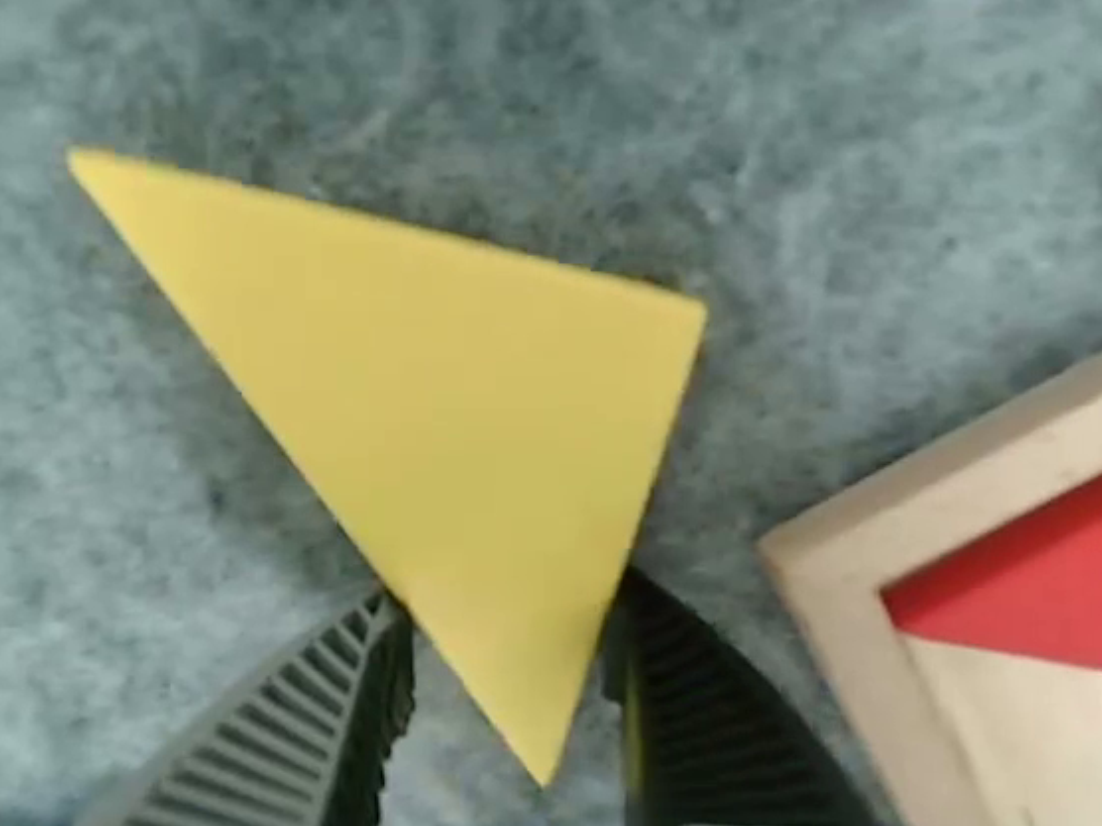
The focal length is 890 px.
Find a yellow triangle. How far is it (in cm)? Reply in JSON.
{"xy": [472, 395], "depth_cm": 11.0}
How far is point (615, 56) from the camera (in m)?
0.106
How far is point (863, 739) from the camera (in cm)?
12.6
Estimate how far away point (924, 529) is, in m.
0.115
